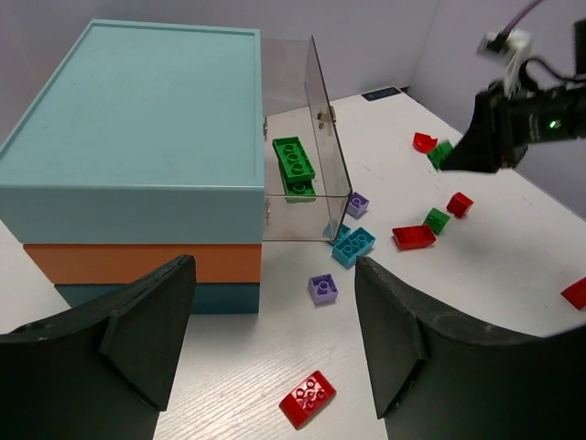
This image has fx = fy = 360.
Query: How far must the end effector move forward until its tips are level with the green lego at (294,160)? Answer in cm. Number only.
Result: 22.8
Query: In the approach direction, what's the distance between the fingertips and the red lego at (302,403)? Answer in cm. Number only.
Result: 1.5
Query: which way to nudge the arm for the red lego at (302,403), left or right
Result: right
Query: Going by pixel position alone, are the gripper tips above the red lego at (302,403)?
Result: yes
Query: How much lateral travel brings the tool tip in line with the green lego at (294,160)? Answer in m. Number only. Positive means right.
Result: 0.013
